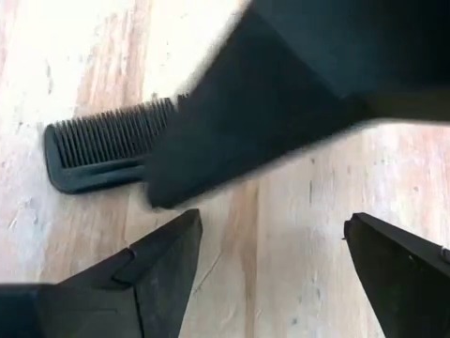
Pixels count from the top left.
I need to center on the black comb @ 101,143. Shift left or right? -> To grasp the black comb @ 101,143, the jaws have to slide left.
